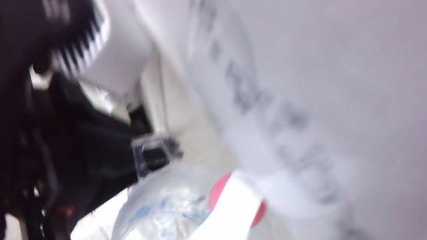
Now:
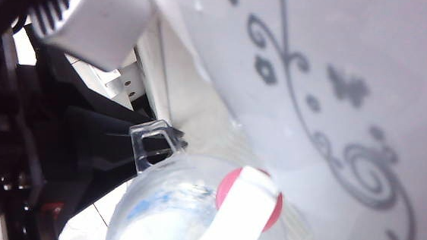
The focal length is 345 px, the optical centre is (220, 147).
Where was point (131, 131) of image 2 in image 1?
[133, 142]
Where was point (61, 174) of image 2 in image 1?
[77, 181]
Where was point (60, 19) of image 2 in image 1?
[81, 57]
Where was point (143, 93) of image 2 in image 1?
[140, 104]
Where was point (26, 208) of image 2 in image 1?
[42, 211]
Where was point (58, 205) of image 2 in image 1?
[69, 208]
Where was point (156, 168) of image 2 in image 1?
[155, 176]
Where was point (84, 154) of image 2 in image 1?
[94, 164]
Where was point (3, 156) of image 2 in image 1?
[27, 166]
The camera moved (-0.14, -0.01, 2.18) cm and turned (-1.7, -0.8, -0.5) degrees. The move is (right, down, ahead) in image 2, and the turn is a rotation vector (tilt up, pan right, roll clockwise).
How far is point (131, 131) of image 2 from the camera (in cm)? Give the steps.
Match in image 1: (133, 142)
Lens distortion: small
With the camera's turn undone = (133, 142) rotated by (1.7, 0.8, 0.5) degrees = (138, 131)
Disparity in x = 138 - 131 = 7 px, too small to triangulate
Depth by eye: about 16.8 cm
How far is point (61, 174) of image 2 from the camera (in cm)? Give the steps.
Match in image 1: (77, 181)
Lens distortion: small
With the camera's turn undone = (77, 181) rotated by (1.7, 0.8, 0.5) degrees = (83, 169)
Disparity in x = 83 - 61 = 22 px
Pixels from centre = 83 - 220 = -137 px
Depth = (focal length * move right - pixels from centre * move ahead) / disparity = (345 * (-0.14) - (-137) * 2.18) / 22 = (-48.3 - (-298.66)) / 22 = 250.36 / 22 = 11.4 cm
